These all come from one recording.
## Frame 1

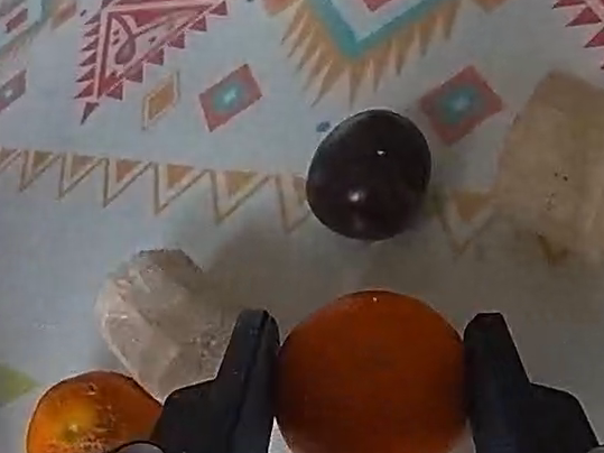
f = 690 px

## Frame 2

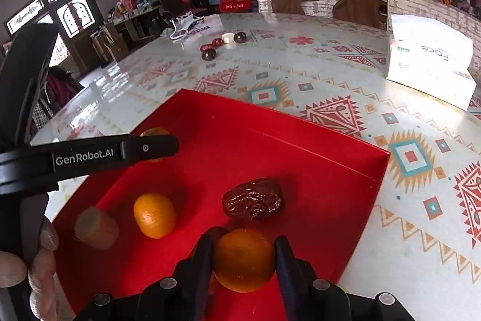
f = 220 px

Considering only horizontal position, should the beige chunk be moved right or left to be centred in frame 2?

right

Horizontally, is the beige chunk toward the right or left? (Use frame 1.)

right

